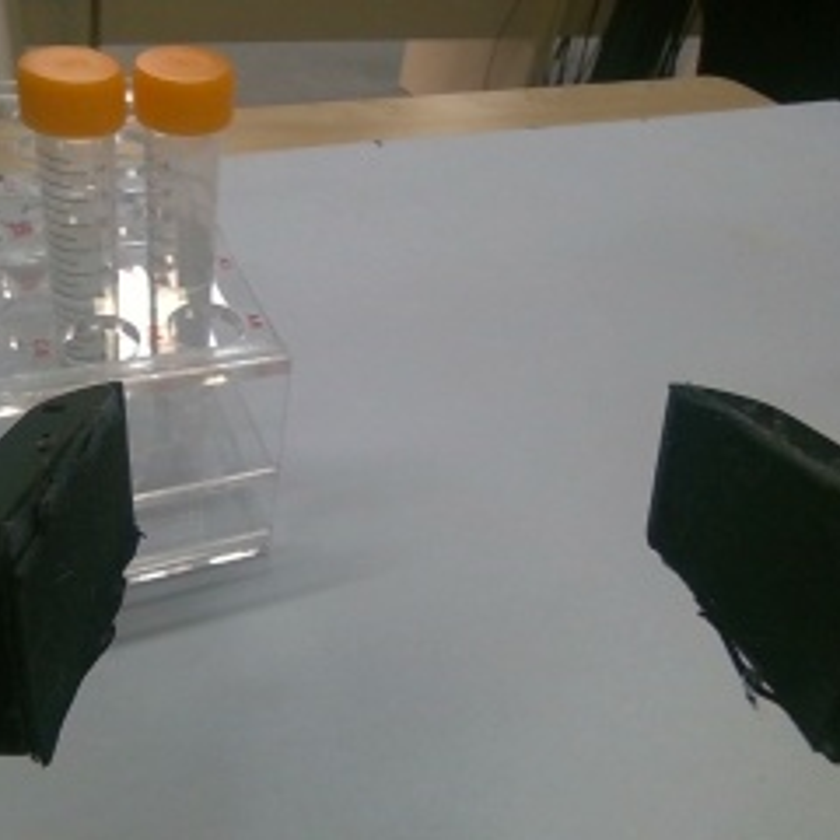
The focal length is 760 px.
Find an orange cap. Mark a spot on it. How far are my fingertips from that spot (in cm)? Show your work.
Where the fingertips would meet: pixel (381, 433), depth ≈ 11.2 cm
Orange cap: pixel (71, 78), depth ≈ 14.4 cm
Forward = object depth - fingertip depth = 14.4 - 11.2 = 3.2 cm
Right of the fingertips ≈ -5.6 cm
Down from the fingertips ≈ -6.7 cm
Distance = √(forward² + right² + down²) = √(3.2² + (-5.6)² + (-6.7)²) = 9.3 cm
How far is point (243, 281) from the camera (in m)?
0.19
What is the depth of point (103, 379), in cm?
15.8
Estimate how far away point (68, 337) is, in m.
0.17
